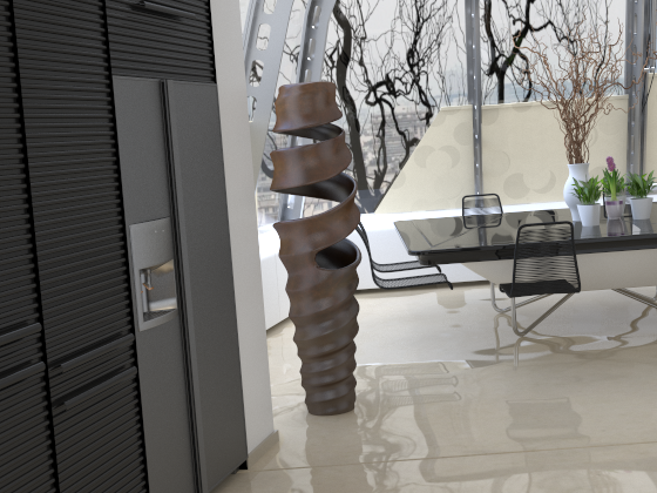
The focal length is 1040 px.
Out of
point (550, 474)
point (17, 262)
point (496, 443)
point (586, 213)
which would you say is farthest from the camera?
point (586, 213)

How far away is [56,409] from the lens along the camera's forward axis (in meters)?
3.34

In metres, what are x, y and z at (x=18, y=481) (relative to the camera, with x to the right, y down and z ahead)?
(-0.91, 0.69, 3.11)

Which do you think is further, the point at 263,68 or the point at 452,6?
the point at 452,6

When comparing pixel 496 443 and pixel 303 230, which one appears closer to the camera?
pixel 496 443

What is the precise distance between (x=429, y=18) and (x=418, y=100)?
805 millimetres

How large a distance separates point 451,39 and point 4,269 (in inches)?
291

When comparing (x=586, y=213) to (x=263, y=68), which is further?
(x=263, y=68)

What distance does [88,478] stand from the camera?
3511 millimetres

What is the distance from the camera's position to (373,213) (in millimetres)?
10555

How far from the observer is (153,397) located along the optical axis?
399cm

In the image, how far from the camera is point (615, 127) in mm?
10152

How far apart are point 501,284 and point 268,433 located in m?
2.31

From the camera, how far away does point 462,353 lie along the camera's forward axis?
7065 mm

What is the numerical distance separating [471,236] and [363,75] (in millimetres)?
3207

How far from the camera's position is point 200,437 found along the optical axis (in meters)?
4.37

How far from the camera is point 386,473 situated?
15.4ft

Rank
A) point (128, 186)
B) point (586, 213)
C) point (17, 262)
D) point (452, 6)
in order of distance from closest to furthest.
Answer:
point (17, 262)
point (128, 186)
point (586, 213)
point (452, 6)

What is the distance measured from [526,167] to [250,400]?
19.6 ft

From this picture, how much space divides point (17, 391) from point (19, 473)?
0.24 metres

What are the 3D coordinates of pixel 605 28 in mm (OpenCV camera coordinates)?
(2656, -2082, 9844)

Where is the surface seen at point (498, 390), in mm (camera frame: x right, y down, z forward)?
(979, 828, 6017)

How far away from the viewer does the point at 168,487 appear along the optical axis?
4091 millimetres
